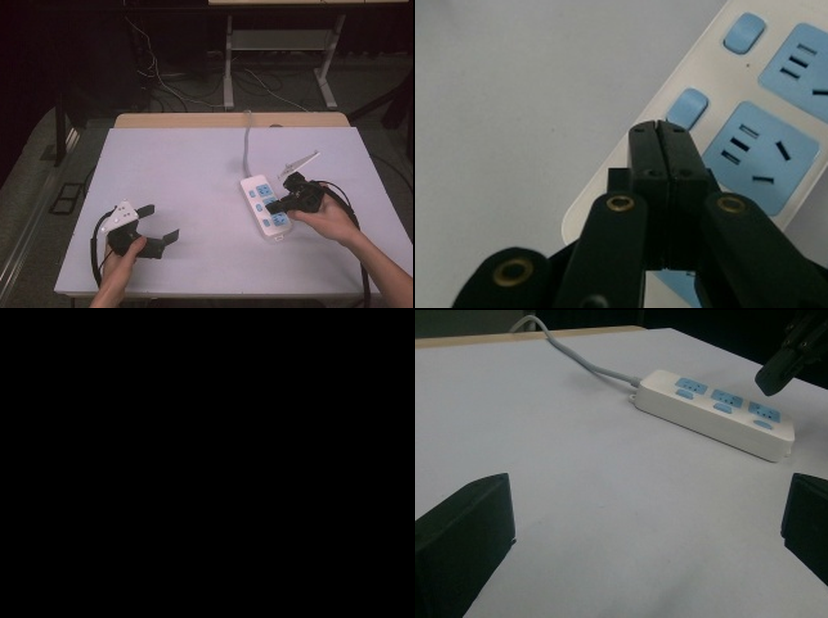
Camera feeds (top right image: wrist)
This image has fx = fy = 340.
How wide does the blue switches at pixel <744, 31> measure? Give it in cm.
1.1 cm
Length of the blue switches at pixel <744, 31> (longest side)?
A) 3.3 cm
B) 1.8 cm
B
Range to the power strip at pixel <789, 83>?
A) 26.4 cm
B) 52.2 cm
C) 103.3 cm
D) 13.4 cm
D
